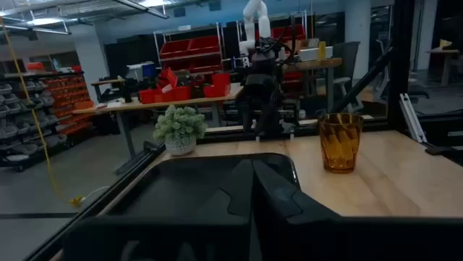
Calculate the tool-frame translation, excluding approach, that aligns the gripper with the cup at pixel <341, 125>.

Right by 0.203 metres; down by 0.088 metres

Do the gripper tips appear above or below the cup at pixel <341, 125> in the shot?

Below

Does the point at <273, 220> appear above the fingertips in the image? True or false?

False

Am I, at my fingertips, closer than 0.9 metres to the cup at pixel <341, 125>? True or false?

True

